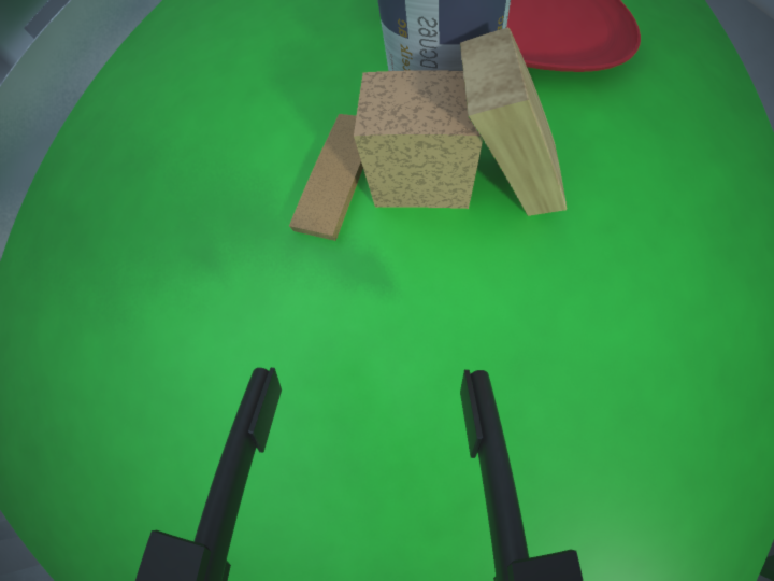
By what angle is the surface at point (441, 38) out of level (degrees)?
90 degrees

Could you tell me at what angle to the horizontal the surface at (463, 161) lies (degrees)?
90 degrees

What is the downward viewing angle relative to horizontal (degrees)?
74 degrees

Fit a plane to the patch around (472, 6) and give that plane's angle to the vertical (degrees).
0 degrees

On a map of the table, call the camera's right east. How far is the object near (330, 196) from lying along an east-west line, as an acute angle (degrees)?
73 degrees

